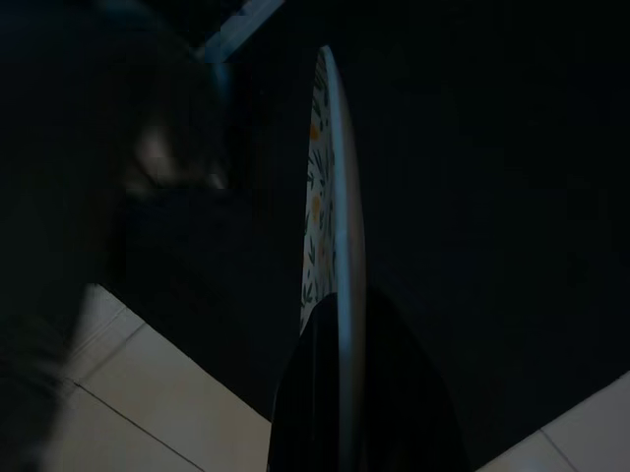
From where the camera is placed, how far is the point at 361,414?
70 mm

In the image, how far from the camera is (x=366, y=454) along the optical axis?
6.8cm

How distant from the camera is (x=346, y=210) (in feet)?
0.269

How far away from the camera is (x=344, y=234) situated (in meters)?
0.081

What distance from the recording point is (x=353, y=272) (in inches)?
3.10

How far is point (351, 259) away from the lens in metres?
0.080

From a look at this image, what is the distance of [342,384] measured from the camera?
70 mm

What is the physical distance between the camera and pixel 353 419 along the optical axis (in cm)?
6.9

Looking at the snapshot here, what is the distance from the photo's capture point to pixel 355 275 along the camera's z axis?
7.9 centimetres
